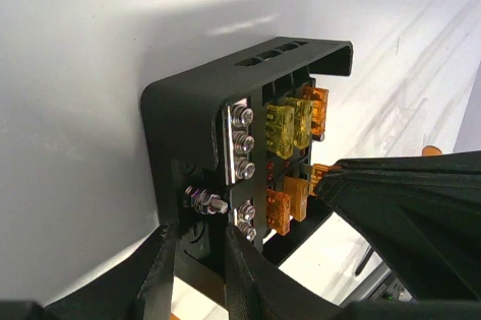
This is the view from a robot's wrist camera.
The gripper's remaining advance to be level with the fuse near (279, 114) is 2.3 centimeters.
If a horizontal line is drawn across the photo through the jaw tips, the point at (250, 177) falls above it.
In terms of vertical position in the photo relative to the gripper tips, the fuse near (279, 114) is further up.
